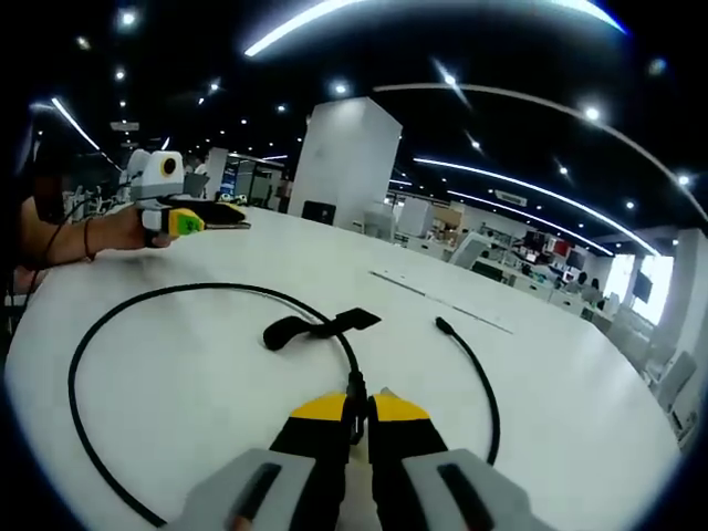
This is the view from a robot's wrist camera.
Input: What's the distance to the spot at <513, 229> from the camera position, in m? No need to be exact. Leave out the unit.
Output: 5.16
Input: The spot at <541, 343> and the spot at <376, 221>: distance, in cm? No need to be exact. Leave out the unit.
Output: 246
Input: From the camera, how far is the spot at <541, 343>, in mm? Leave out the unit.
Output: 289
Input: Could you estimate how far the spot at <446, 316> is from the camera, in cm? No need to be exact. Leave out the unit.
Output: 32
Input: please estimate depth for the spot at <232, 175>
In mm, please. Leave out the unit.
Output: 5183
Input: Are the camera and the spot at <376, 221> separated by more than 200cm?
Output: Yes.
